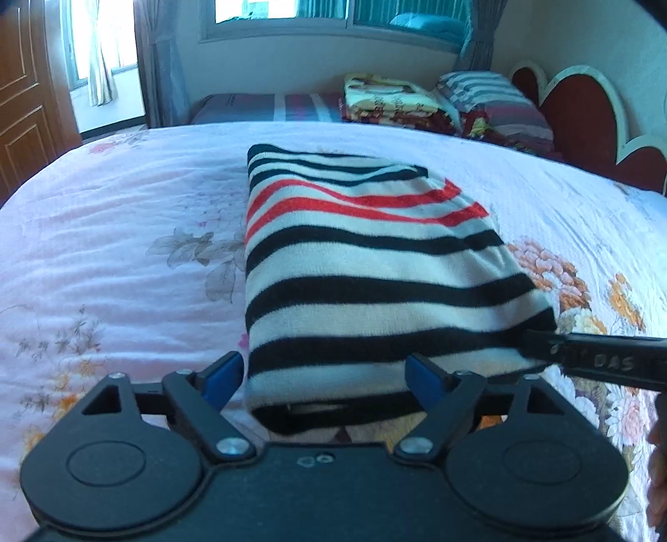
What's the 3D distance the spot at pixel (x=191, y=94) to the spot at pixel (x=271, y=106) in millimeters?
approximately 594 mm

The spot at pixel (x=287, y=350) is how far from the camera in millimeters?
approximately 149 mm

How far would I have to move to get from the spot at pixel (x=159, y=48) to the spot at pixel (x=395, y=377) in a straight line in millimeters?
approximately 1924 mm

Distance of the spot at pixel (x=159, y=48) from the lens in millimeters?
approximately 1157 mm

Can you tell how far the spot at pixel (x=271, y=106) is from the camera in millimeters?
approximately 1413 mm

